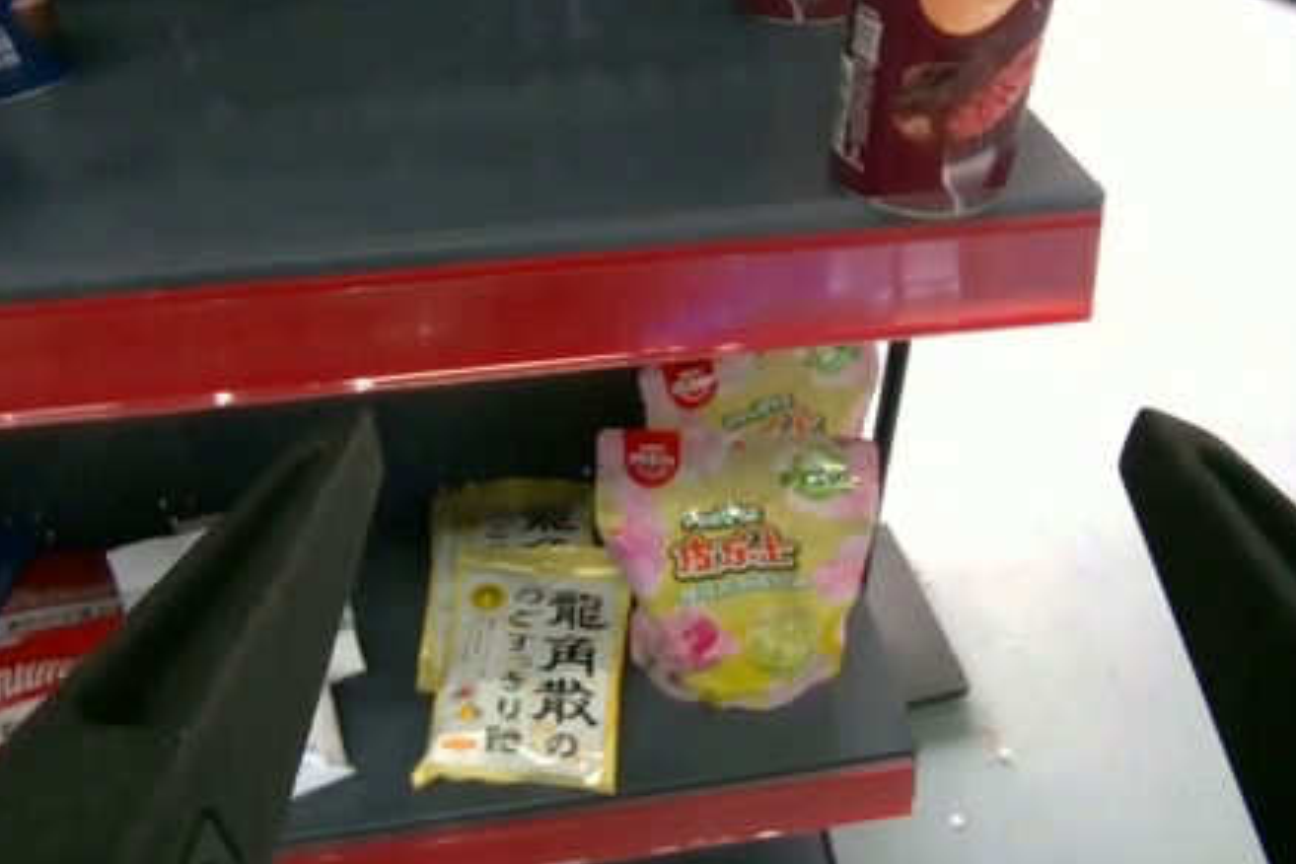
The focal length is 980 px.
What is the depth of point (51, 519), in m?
0.796
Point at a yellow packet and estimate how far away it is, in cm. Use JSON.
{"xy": [528, 708], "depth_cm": 67.9}
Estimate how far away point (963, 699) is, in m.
1.293
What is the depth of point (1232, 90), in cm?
228.6
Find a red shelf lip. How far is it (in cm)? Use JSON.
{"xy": [217, 344], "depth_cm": 33.2}
